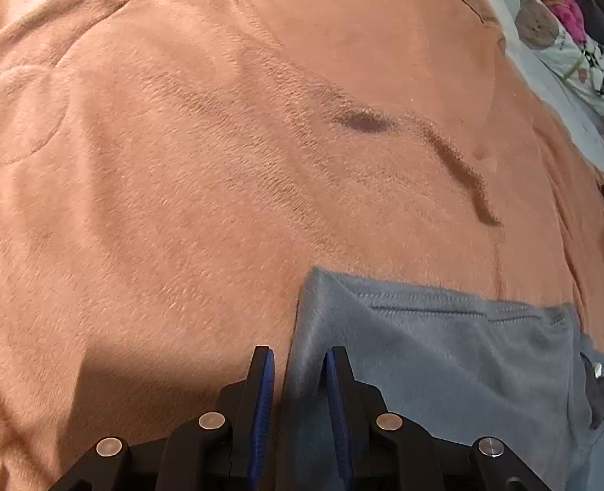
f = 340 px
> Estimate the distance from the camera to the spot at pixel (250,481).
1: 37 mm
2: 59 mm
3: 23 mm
2
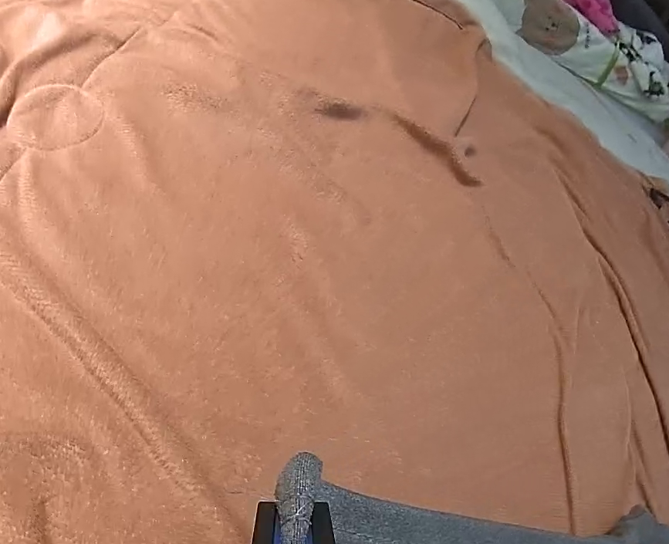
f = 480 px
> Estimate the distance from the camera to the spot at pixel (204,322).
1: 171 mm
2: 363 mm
1
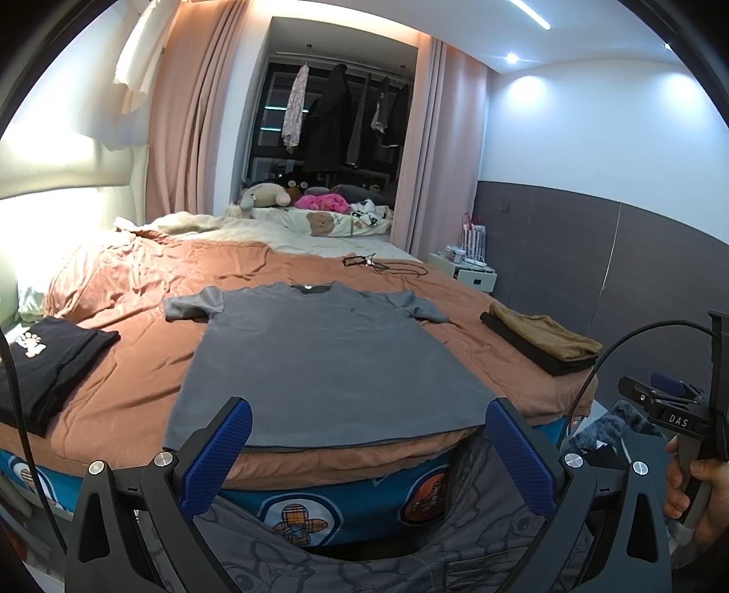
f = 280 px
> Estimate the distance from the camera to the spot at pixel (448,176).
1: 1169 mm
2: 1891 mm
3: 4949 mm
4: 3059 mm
2
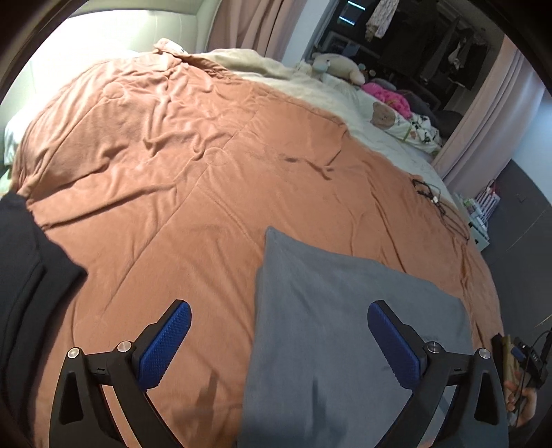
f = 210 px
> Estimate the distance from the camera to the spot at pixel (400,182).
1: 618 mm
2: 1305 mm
1
